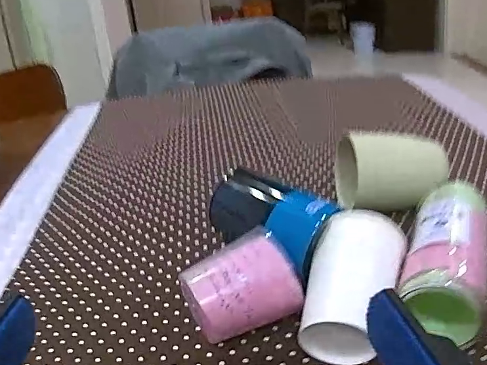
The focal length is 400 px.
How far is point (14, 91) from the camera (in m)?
0.90
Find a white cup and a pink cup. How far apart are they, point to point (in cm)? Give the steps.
White cup: at (350, 287), depth: about 23.2 cm
Pink cup: at (242, 291), depth: about 25.0 cm
Offset in the image plane: about 6.6 cm
Depth offset = 25.0 - 23.2 = 1.8 cm
Straight-line distance = sqrt(offset in the image plane^2 + depth offset^2) = sqrt(6.6^2 + 1.8^2) = 6.8 cm
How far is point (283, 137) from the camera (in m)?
0.55
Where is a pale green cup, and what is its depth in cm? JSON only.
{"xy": [393, 169], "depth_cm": 33.2}
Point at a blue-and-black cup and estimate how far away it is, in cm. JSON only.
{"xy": [275, 212], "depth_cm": 30.1}
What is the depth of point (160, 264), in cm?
35.5
